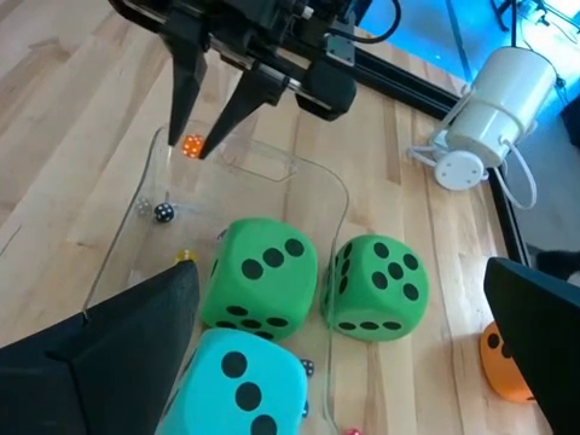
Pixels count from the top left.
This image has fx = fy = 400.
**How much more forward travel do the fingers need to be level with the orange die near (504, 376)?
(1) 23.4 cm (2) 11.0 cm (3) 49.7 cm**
(1)

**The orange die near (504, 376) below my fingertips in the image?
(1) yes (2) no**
(1)

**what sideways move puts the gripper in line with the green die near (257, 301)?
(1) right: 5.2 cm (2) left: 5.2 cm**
(2)

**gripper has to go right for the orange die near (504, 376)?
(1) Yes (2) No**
(1)

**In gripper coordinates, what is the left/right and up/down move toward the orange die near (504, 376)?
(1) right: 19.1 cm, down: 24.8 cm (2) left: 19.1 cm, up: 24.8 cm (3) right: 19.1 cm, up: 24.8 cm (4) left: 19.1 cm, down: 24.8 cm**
(1)

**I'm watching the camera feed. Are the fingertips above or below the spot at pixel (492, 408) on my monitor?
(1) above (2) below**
(1)

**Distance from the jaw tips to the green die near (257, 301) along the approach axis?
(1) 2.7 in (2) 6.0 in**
(2)

